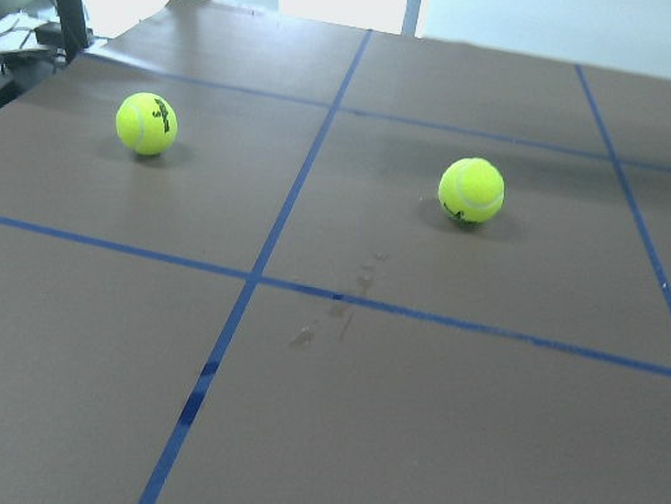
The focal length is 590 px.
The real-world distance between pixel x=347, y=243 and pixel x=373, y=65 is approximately 51.7 centimetres.
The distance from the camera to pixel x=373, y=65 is 101.6 centimetres.
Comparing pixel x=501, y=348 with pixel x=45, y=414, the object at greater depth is pixel x=501, y=348.
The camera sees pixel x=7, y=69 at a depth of 96.4 centimetres.
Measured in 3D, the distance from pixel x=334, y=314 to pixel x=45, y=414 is 23.9 centimetres.
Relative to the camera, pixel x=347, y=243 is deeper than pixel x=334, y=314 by 8.7 centimetres.
